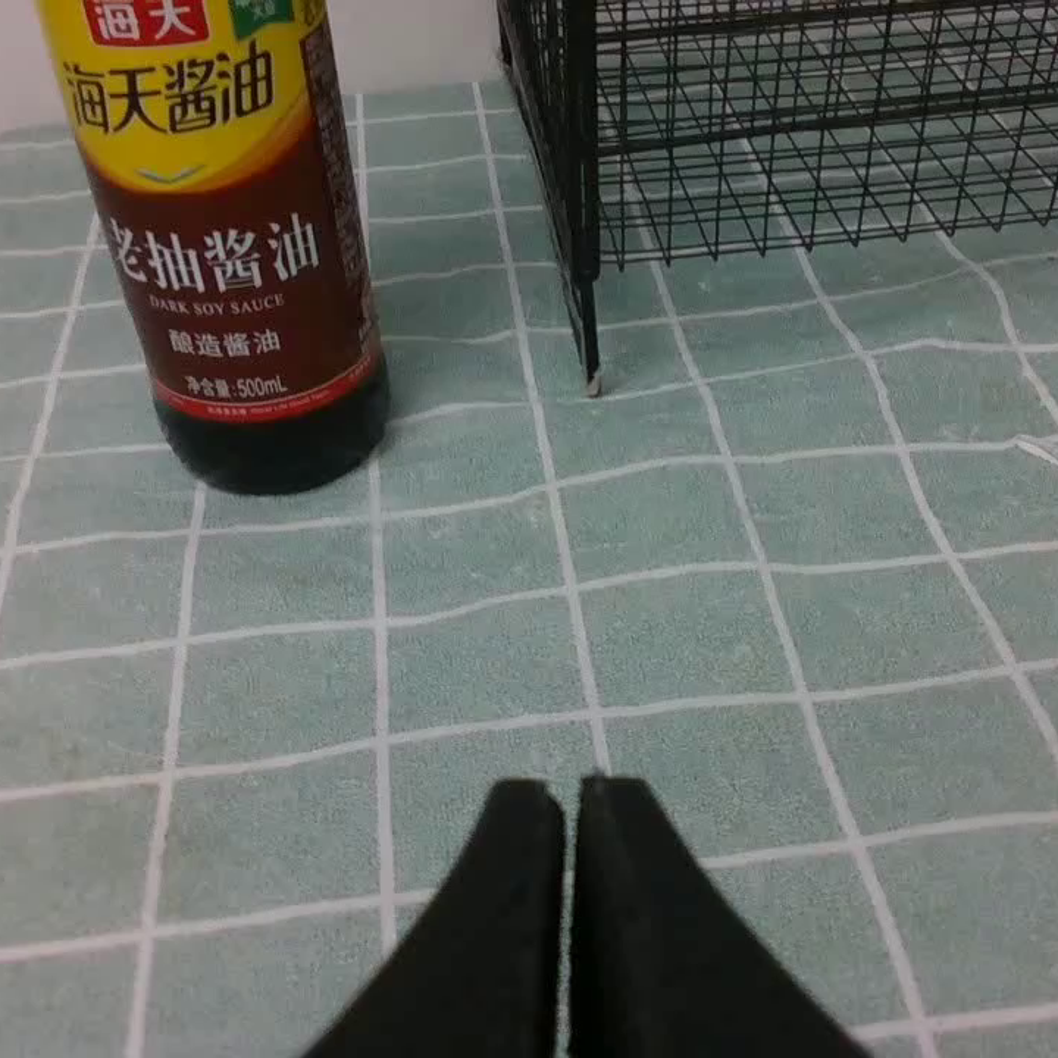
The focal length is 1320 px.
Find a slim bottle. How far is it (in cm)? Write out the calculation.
Pixel: (232, 252)
Edges: (111, 256), (360, 213)
Span in the image = √((360 − 111)² + (256 − 213)²) = 253 px
Real span ≈ 5.9 cm
Distance = focal length × real span ÷ span in the image = 1320 × 5.9 ÷ 253 = 30.8 cm
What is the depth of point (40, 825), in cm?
27.2
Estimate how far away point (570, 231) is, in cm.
34.5
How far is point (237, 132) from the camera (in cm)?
28.2
